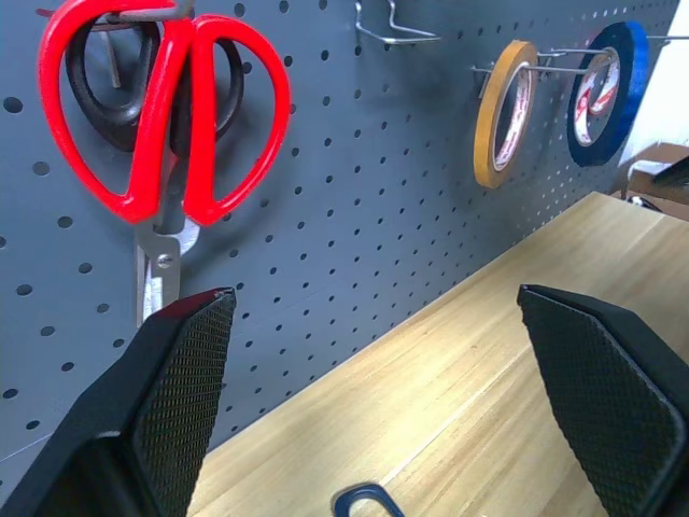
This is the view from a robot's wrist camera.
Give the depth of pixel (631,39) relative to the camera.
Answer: roughly 0.309 metres
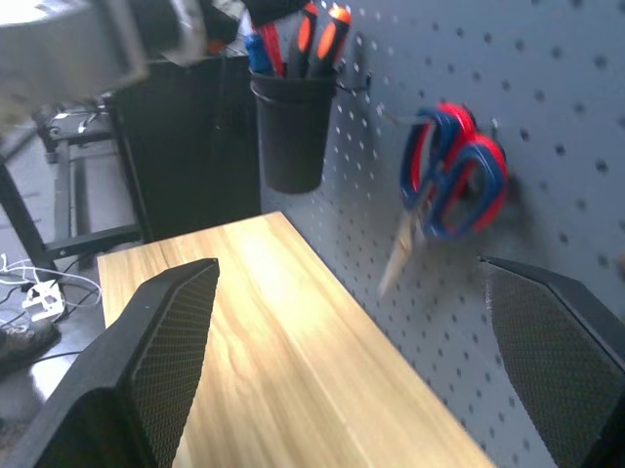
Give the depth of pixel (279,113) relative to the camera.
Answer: roughly 0.335 metres
